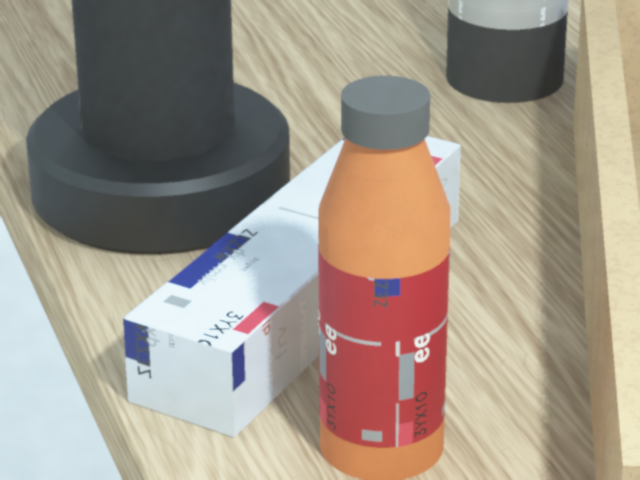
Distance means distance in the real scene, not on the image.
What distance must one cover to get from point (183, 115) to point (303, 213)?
0.262ft

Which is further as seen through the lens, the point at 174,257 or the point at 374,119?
the point at 174,257

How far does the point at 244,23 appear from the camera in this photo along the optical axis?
3.495 feet

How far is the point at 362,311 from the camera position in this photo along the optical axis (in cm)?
67.5

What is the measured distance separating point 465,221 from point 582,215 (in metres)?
0.054

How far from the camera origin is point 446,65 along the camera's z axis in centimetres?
100.1

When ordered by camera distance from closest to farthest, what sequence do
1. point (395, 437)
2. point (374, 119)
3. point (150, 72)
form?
1. point (374, 119)
2. point (395, 437)
3. point (150, 72)

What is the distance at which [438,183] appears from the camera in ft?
2.199

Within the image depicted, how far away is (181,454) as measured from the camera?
72.5 centimetres

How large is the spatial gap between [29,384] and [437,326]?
1606 mm

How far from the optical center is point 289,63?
3.348 feet

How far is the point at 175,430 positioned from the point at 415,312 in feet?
0.382

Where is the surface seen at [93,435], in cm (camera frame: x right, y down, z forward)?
(-24.9, 21.5, 215.7)

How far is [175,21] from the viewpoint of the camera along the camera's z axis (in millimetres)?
822

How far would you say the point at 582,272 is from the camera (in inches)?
32.92

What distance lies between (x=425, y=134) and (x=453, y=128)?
0.299m

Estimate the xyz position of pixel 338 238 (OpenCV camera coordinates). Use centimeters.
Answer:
(0.6, -0.1, 66.7)

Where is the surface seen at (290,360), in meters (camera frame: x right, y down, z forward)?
(-0.011, 0.047, 0.759)

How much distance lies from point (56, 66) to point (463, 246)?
0.898 ft

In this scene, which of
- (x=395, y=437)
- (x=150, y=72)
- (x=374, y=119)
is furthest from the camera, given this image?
(x=150, y=72)

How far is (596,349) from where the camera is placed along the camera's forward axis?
2.397 feet

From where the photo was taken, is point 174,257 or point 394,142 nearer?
point 394,142
